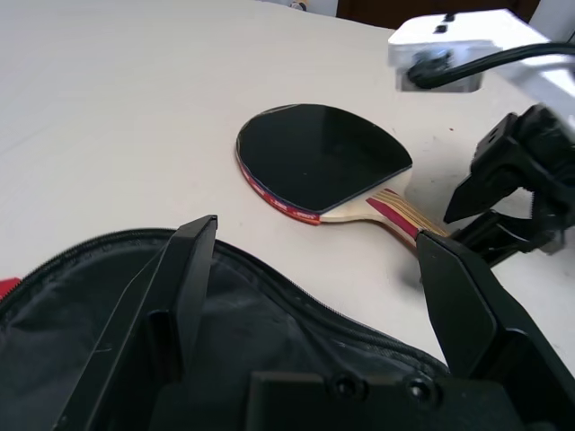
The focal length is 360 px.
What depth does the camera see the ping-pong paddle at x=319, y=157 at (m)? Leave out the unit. 0.320
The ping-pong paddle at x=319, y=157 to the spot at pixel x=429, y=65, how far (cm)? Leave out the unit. 13.2
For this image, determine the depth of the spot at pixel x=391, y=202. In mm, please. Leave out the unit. 284
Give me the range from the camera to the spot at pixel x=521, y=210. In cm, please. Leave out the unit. 32.3
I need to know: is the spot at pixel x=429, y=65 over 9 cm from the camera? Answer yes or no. yes
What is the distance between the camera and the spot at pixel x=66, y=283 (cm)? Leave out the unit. 20.9
